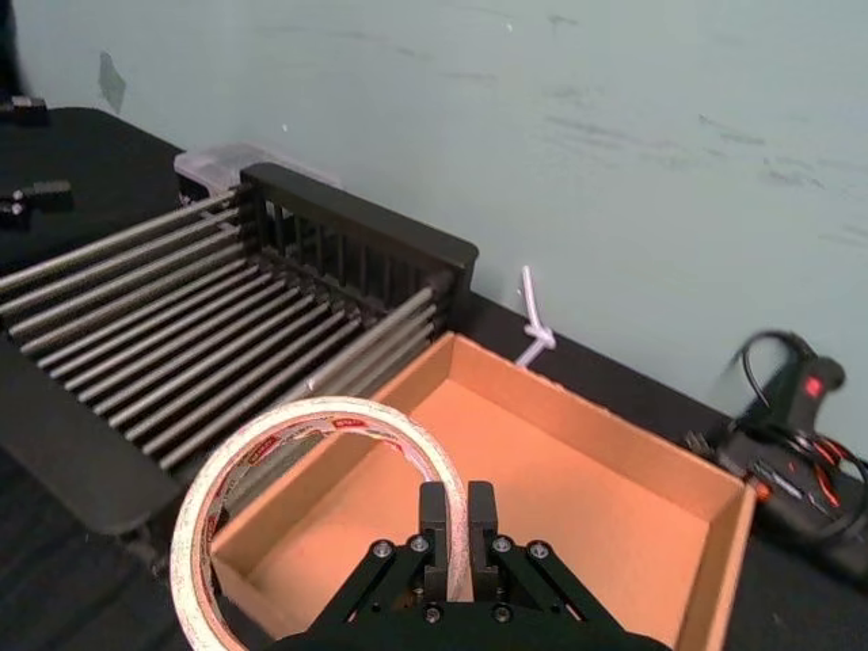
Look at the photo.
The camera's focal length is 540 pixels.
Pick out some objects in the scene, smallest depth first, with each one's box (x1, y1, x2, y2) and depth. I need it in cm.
- black electronic device: [688, 331, 868, 589]; 29.0 cm
- brown cardboard box: [212, 335, 754, 651]; 30.3 cm
- black metal dish rack: [0, 164, 477, 537]; 36.0 cm
- clear plastic container: [175, 142, 342, 203]; 50.7 cm

